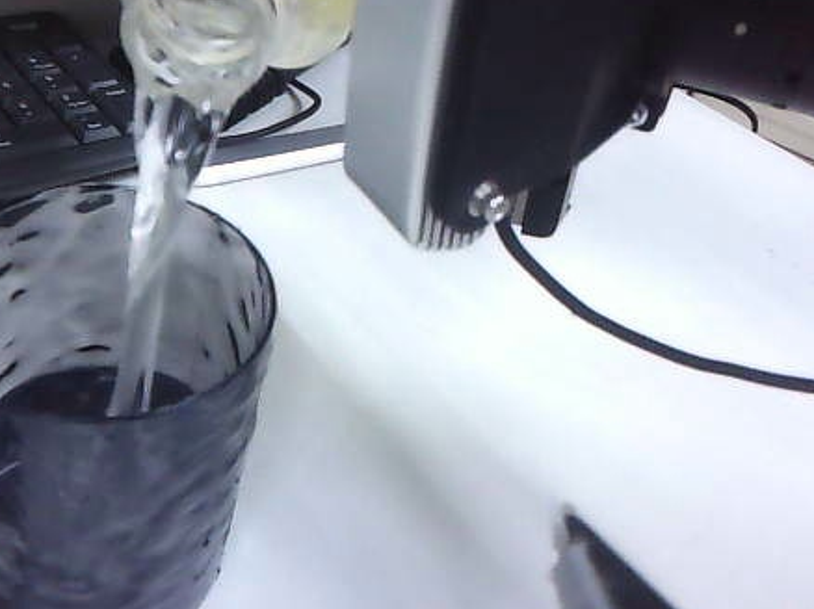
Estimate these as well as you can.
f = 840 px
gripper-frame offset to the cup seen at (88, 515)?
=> left: 1.5 inches, down: 2.3 inches, forward: 2.2 inches
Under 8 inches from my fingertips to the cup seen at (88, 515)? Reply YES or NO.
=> YES
